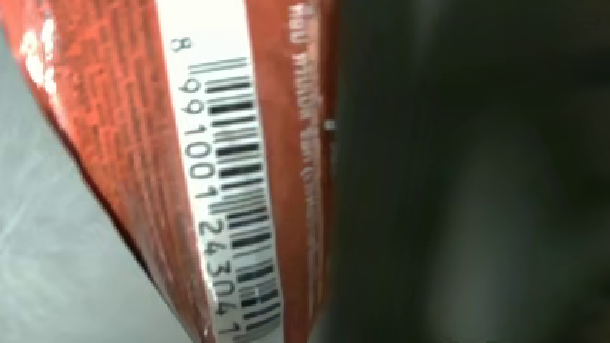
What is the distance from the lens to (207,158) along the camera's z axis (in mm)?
69

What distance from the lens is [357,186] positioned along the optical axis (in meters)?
0.178

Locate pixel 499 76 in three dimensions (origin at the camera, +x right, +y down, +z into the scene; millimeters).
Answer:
(64, -32, 178)

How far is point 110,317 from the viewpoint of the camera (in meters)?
0.171

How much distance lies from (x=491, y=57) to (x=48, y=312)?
176 millimetres

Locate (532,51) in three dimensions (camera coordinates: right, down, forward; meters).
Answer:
(0.074, -0.039, 0.177)

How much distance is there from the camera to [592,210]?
17.9 cm

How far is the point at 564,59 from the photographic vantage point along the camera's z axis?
0.177m

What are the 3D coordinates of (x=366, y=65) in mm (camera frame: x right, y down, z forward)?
(20, -35, 169)

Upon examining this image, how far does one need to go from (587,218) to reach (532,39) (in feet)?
0.206

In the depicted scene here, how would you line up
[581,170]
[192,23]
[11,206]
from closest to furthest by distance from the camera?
1. [192,23]
2. [11,206]
3. [581,170]

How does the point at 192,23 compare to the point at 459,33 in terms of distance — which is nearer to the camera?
the point at 192,23

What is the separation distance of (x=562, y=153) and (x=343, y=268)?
84 millimetres

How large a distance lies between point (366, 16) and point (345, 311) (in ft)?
0.343

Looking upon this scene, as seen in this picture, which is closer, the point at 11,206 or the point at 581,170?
the point at 11,206

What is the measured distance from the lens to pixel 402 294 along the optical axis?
0.190m

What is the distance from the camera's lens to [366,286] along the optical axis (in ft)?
0.616

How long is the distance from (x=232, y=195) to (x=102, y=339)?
0.132 meters

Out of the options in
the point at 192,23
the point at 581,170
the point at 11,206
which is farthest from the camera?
the point at 581,170

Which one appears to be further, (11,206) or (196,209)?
(11,206)

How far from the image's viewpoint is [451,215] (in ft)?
0.608

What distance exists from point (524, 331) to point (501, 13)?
0.358 ft

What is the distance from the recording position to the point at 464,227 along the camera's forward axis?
7.34 inches
